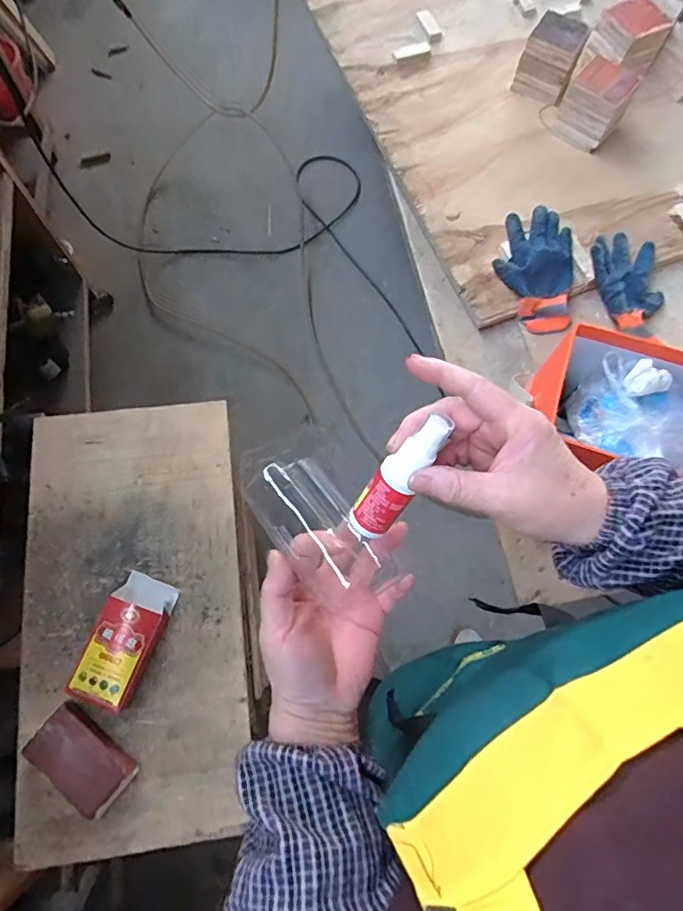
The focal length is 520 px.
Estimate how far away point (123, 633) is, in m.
0.663
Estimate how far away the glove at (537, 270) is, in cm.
77.4
